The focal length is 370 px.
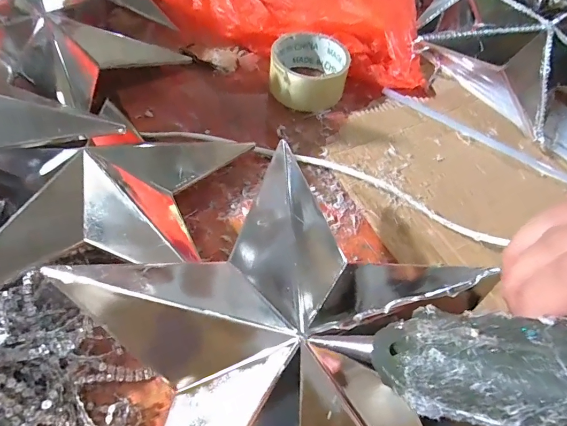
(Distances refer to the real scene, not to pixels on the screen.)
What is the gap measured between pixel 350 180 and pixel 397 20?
0.783 feet

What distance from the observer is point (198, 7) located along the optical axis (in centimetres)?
43.1

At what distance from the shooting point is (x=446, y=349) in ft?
0.371

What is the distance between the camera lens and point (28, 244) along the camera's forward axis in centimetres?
32.6

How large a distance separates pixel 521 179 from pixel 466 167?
0.054 metres

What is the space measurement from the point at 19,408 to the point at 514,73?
57.0 centimetres

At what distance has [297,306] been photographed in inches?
6.74

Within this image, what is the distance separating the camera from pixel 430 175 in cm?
35.3

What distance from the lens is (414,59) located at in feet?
1.408

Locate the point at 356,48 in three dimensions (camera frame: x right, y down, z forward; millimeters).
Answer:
(84, -189, 422)

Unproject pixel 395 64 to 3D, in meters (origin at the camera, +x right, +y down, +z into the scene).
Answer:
(0.130, -0.172, 0.424)

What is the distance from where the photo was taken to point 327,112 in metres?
0.397

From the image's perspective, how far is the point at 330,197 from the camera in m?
0.337

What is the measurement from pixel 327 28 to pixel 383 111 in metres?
0.116

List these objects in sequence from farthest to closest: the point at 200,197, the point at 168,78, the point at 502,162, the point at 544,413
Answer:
the point at 168,78 → the point at 502,162 → the point at 200,197 → the point at 544,413

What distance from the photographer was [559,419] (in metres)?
0.094

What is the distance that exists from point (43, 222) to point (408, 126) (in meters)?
0.372

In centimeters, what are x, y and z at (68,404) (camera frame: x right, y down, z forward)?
(-12.8, 11.4, 21.8)

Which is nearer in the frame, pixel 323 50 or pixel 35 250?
pixel 35 250

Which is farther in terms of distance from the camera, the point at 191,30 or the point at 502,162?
the point at 191,30

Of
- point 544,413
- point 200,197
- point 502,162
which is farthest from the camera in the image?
point 502,162

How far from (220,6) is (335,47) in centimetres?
14.5

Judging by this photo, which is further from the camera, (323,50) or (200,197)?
(323,50)
